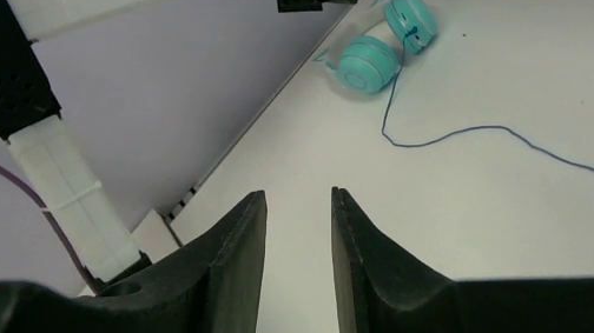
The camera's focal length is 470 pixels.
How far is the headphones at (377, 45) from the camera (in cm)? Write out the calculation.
True size ~ 15.4 cm
Opposite edges: (341, 81), (423, 1)
Size in pixels = sqrt((423 - 341)**2 + (81 - 1)**2) = 115 px
Distance = focal length * true size / size in pixels = 470 * 15.4 / 115 = 62.9 cm
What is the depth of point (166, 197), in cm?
85.9
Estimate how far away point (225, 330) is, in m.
0.083
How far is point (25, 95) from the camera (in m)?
0.427
